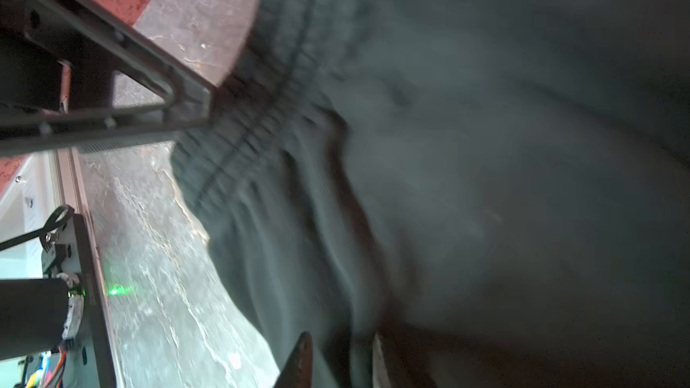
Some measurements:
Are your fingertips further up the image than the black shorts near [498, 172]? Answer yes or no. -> No.
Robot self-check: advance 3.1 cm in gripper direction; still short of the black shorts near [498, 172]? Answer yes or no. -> No.
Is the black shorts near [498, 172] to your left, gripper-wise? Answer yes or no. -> No.
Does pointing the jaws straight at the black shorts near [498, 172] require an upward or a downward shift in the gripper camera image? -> up
